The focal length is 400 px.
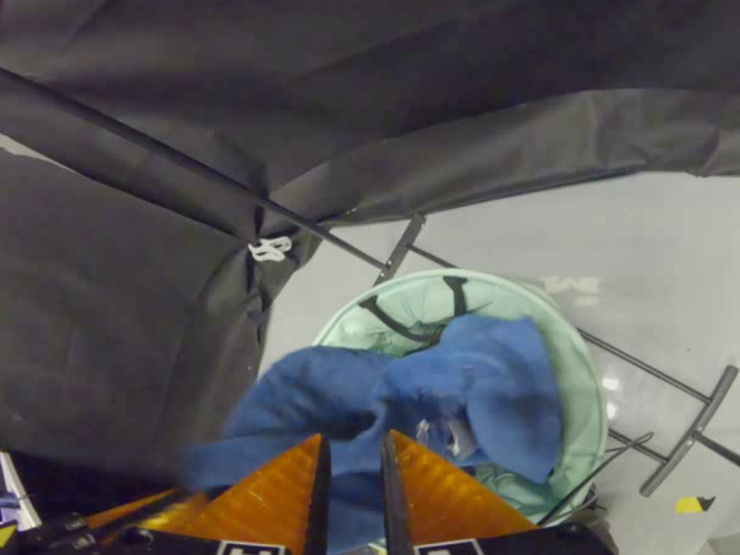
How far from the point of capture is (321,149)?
29.84 inches

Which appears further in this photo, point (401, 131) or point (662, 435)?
point (401, 131)

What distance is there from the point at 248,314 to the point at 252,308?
1.66 inches

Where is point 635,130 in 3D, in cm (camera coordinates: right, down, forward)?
(51.2, -32.2, 57.4)

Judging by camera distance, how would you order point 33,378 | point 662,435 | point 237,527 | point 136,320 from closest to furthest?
point 237,527 < point 662,435 < point 33,378 < point 136,320

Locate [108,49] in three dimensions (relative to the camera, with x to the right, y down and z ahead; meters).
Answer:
(-0.324, -0.332, 0.327)

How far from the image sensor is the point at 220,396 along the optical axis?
111.8 cm

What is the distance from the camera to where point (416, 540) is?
2.81 inches

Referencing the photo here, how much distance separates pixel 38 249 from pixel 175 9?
25.90 inches

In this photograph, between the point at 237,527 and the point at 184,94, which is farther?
the point at 184,94

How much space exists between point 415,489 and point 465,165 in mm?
794

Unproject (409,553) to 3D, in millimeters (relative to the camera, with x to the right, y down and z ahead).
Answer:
(9, 68, 65)

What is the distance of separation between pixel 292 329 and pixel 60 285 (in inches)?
25.80

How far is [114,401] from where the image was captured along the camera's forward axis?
860 mm

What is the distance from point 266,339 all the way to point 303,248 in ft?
1.181

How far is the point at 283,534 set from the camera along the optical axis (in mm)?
74

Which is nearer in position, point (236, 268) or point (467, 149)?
point (467, 149)

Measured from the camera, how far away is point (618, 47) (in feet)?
1.518

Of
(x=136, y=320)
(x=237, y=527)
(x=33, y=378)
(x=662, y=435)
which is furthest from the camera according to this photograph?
(x=136, y=320)

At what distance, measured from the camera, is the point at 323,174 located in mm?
858

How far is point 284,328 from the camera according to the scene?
1.106 meters

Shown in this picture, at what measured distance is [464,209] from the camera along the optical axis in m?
0.871

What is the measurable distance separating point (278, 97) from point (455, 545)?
0.655 m
